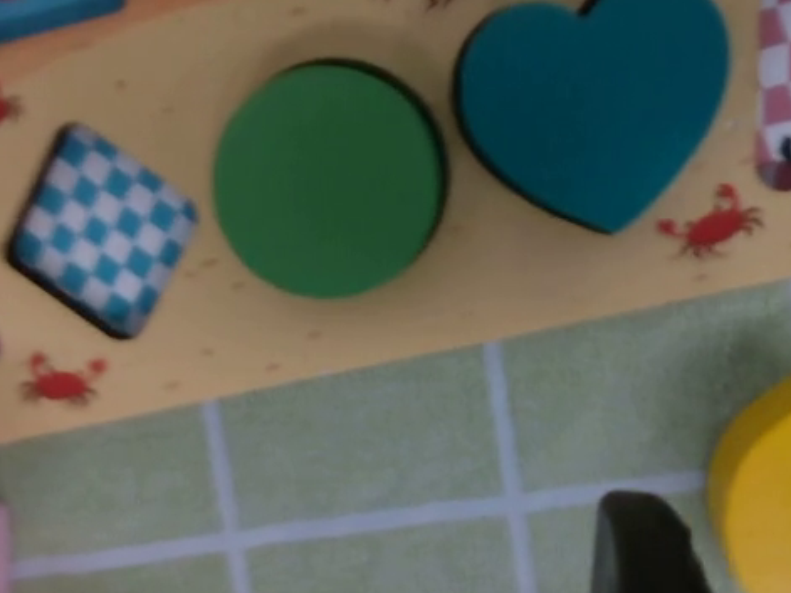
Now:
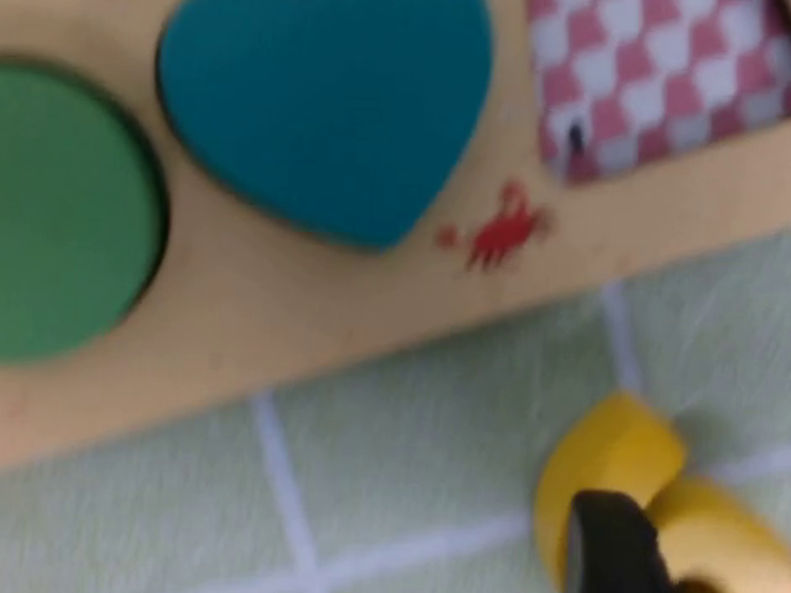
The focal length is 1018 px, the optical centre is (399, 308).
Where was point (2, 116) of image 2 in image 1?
[334, 105]
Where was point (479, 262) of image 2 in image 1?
[692, 249]
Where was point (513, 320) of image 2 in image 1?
[713, 302]
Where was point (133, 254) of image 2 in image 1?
[419, 220]
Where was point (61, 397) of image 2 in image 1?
[343, 330]
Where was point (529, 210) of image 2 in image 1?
[740, 209]
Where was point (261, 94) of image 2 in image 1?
[534, 100]
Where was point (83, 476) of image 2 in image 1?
[346, 397]
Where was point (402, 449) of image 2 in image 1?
[607, 402]
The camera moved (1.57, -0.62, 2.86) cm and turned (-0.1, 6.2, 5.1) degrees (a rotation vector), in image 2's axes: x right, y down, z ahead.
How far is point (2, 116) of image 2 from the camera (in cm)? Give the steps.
Match in image 1: (334, 105)
Lens distortion: small
With the camera's turn undone = (334, 105) rotated by (0.1, -6.2, -5.1) degrees = (204, 112)
Parallax in x = 204 - 2 = 202 px
Pixels from centre = 204 - 399 = -195 px
Depth = (focal length · move right - pixels from centre · move ahead) / parallax = (1018 · 1.57 - (-195) · 2.86) / 202 = (1598.26 - (-557.7)) / 202 = 2155.96 / 202 = 10.7 cm
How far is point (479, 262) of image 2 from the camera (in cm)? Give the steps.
Match in image 1: (692, 249)
Lens distortion: small
With the camera's turn undone = (692, 249) rotated by (0.1, -6.2, -5.1) degrees = (570, 228)
Parallax in x = 570 - 479 = 91 px
Pixels from centre = 570 - 399 = 171 px
Depth = (focal length · move right - pixels from centre · move ahead) / parallax = (1018 · 1.57 - 171 · 2.86) / 91 = (1598.26 - 489.06) / 91 = 1109.2 / 91 = 12.2 cm
